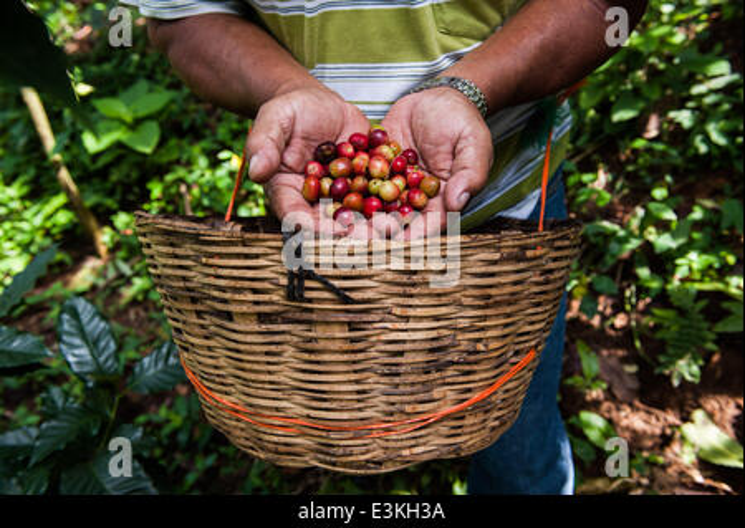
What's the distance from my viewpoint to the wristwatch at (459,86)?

18.9 inches

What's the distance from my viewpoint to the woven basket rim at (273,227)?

19.4 inches

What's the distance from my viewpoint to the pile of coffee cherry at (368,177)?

23.4 inches

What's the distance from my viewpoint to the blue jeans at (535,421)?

24.5 inches

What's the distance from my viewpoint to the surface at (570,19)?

19.2 inches

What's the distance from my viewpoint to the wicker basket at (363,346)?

15.6 inches

